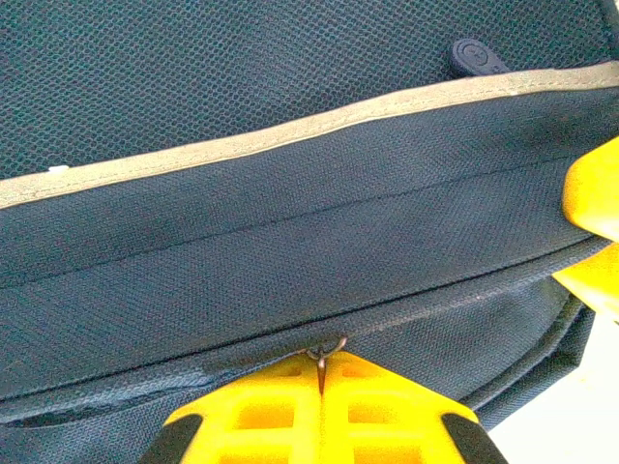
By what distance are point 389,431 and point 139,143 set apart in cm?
10.2

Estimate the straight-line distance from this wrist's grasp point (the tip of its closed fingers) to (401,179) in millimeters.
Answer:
59

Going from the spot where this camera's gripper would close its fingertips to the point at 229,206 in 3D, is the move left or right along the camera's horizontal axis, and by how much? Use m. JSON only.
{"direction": "left", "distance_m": 0.025}

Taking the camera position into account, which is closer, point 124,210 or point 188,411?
point 188,411

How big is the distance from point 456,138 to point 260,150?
0.193ft

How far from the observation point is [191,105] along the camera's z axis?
0.116 meters

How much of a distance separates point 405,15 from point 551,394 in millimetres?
264

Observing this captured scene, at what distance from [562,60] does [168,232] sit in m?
0.140

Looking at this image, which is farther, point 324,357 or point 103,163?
point 103,163

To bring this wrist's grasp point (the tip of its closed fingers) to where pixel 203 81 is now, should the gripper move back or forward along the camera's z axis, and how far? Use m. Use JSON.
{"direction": "forward", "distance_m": 0.024}

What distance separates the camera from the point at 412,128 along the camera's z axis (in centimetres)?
11.4

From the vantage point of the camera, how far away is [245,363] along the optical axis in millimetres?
77

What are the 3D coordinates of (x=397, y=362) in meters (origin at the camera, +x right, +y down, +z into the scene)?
(0.025, 0.039, 0.113)

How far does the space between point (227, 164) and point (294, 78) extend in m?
0.035

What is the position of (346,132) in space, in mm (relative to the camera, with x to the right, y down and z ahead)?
(10, -30, 114)

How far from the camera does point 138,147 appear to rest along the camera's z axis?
0.369 ft

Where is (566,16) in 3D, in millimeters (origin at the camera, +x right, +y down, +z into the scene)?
(87, -75, 130)

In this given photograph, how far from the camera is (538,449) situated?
252mm

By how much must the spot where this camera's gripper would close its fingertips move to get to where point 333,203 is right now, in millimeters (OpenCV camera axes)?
(4, -43, 14)

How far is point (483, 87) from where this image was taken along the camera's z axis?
0.385 ft

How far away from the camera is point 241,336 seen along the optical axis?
0.080 metres

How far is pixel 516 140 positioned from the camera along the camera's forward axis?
11.6 cm

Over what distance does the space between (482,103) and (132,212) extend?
0.108m

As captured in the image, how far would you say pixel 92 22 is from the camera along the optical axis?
11.7 centimetres

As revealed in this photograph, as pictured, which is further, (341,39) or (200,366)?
(341,39)
